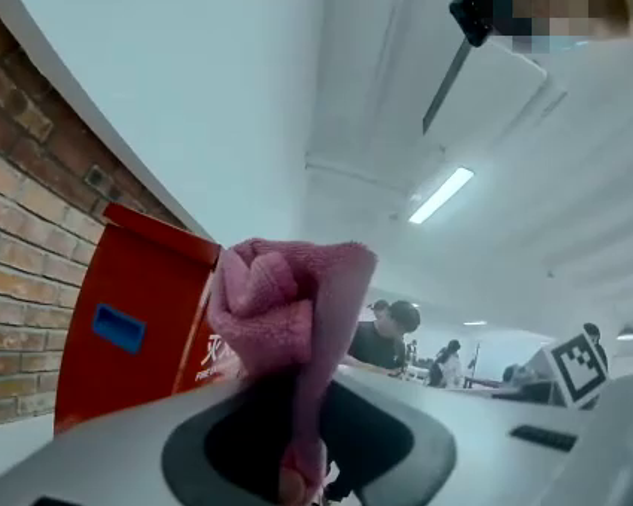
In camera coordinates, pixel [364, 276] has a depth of 0.081 m.
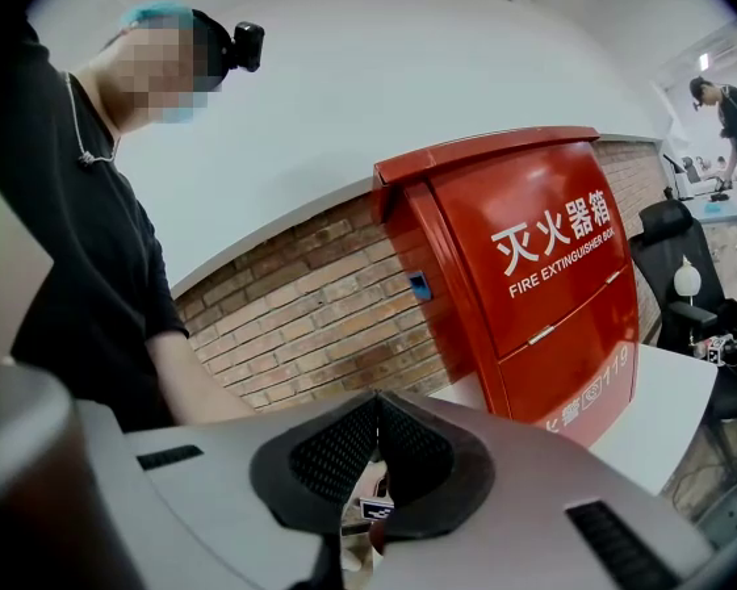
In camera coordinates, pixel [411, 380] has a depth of 0.628 m.
